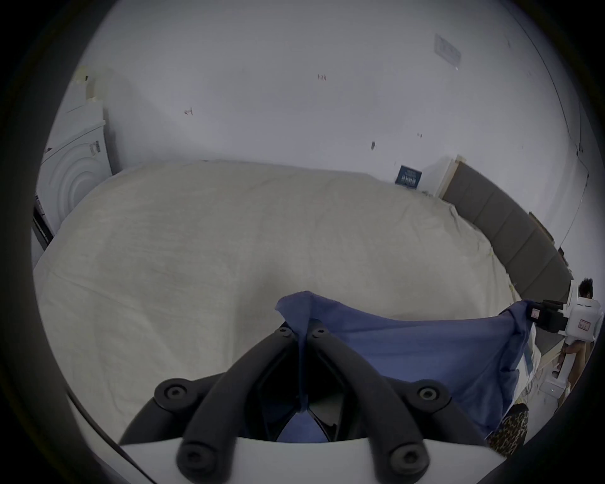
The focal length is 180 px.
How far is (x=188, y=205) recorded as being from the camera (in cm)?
44.6

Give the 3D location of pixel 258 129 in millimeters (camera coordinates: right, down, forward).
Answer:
(-218, -553, 740)

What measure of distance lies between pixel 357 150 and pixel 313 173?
304 mm

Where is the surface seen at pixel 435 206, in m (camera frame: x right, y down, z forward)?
(0.711, -0.193, 0.774)

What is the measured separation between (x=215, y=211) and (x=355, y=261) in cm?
38.6

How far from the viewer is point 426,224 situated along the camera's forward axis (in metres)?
0.598

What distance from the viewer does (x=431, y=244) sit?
1.668 feet

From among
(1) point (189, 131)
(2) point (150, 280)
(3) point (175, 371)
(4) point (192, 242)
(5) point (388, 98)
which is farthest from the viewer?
(1) point (189, 131)

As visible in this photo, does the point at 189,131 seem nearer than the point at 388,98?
No

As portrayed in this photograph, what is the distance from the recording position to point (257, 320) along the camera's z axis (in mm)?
265

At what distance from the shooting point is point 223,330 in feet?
0.792

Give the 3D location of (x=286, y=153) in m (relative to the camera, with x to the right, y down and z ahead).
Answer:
(-0.082, -0.456, 0.837)

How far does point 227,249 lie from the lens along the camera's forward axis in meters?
0.358

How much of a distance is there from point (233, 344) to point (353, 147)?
95.6cm

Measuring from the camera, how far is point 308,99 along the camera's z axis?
2.152 feet

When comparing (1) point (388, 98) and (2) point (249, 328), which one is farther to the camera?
(1) point (388, 98)

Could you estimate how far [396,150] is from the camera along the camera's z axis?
829 mm

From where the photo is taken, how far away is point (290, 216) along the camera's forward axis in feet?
1.578

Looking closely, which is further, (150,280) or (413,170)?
(413,170)

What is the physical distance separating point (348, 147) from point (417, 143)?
1.402 ft

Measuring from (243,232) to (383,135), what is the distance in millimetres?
867

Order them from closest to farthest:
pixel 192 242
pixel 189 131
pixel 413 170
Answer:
1. pixel 192 242
2. pixel 189 131
3. pixel 413 170

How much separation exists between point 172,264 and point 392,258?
51.5 centimetres
